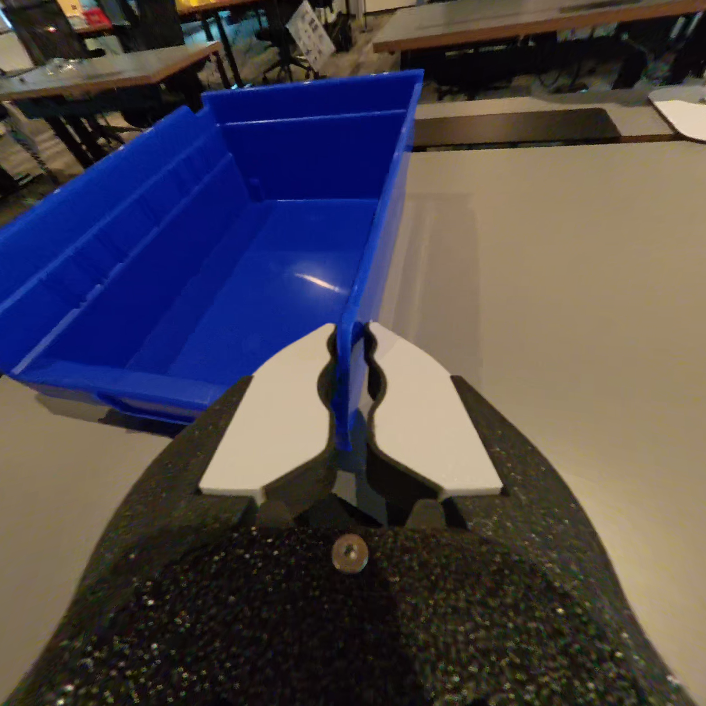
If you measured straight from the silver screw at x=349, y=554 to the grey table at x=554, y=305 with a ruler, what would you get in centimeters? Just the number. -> 22.9
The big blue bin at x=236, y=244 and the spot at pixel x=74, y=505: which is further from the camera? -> big blue bin at x=236, y=244
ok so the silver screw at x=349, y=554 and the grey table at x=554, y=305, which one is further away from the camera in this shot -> grey table
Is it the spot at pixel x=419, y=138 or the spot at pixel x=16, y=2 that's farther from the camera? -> spot at pixel x=16, y=2
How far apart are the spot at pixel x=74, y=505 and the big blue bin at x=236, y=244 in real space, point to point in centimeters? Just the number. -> 24.7
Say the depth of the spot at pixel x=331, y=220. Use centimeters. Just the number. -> 31.3
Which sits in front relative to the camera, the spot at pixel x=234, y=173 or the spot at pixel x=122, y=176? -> spot at pixel x=122, y=176
